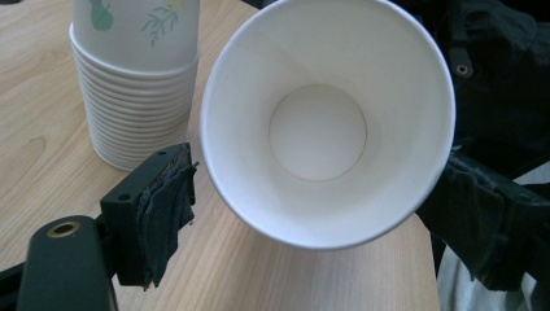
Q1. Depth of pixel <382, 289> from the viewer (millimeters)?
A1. The depth is 229 mm.

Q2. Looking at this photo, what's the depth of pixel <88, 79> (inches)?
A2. Roughly 6.4 in.

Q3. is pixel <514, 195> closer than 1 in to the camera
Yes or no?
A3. no

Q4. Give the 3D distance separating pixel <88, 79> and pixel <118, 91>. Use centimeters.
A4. Approximately 2.0 cm.

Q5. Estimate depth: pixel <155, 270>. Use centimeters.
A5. The depth is 7.4 cm.

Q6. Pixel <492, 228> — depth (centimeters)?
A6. About 7.0 cm.

